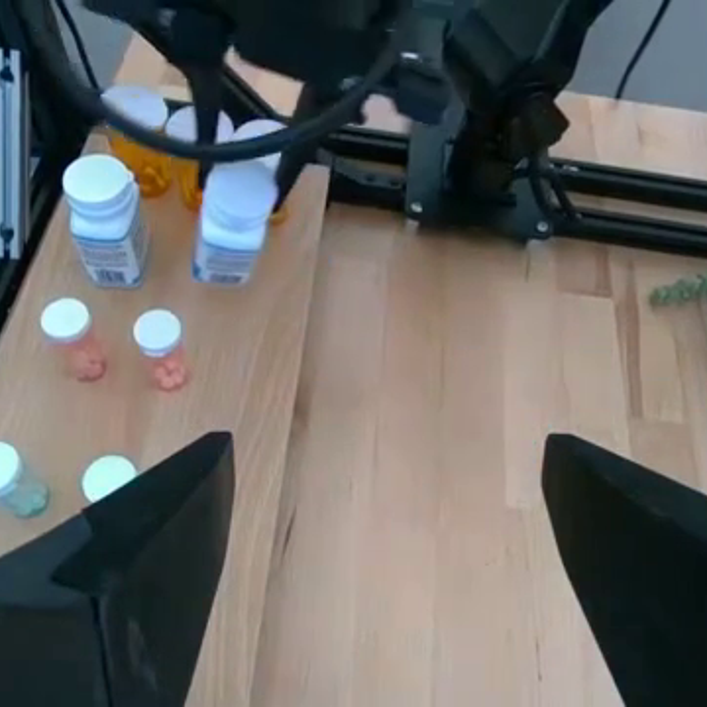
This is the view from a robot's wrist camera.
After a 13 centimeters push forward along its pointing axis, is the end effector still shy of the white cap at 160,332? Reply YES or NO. YES
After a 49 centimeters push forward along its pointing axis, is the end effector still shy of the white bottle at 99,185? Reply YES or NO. NO
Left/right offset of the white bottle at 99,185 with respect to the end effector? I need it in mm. It comes to 146 millimeters left.
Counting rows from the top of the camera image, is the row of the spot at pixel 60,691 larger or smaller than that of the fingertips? The row number is larger for the spot at pixel 60,691.
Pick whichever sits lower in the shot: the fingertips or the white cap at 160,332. The fingertips are lower in the shot.
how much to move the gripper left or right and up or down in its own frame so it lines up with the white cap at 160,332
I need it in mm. Aligning the claw with the white cap at 160,332 in the end effector's frame takes 105 millimeters left and 62 millimeters down.
